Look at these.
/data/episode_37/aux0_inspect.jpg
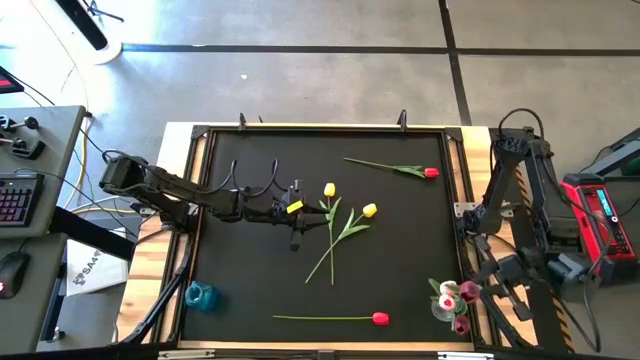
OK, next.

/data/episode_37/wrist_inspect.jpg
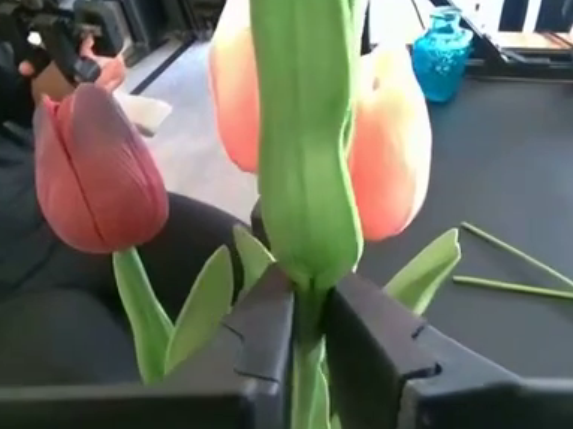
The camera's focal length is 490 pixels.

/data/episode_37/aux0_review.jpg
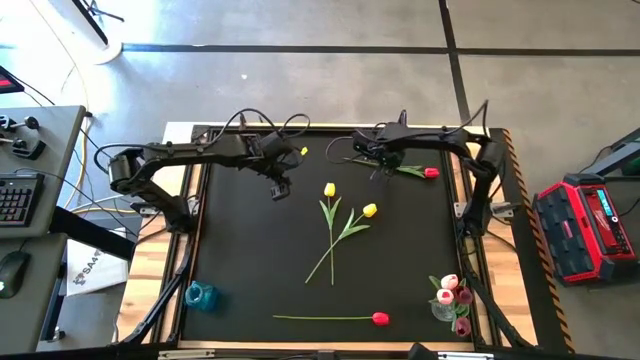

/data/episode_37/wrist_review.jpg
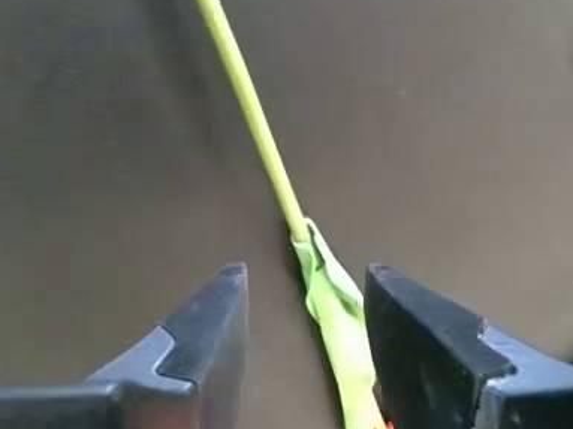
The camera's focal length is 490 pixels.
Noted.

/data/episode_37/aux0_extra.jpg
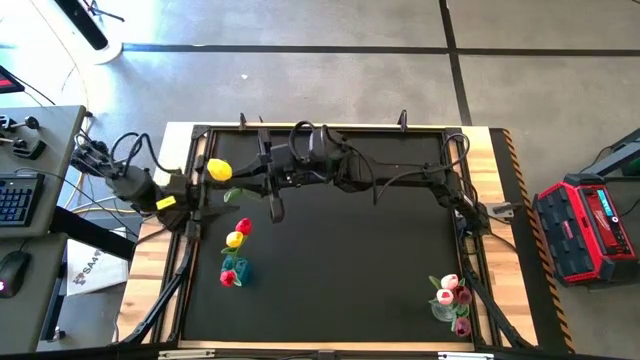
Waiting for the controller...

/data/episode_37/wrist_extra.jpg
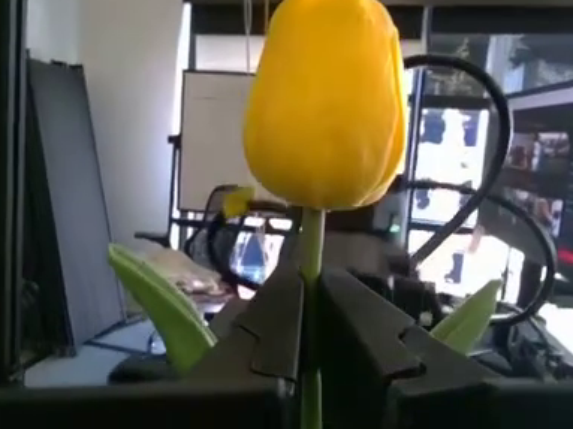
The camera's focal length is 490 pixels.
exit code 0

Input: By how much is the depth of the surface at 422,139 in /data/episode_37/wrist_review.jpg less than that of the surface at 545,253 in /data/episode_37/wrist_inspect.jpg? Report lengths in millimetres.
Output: 343
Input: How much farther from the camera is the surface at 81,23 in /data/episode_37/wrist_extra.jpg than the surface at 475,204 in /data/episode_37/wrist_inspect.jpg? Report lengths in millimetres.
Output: 2690
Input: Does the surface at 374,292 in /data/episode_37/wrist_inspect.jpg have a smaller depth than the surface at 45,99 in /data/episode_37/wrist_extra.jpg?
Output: Yep.
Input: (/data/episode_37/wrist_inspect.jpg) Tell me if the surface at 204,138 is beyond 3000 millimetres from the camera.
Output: Nope.
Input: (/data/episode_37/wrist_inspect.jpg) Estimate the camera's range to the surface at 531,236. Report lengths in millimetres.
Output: 517
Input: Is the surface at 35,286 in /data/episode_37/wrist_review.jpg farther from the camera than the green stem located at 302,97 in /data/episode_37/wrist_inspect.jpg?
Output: Yep.
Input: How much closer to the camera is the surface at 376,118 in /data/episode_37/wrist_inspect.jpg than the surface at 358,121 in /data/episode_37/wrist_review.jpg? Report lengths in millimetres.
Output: 21
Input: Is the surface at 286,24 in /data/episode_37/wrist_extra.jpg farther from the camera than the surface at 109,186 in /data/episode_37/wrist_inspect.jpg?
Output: Nope.
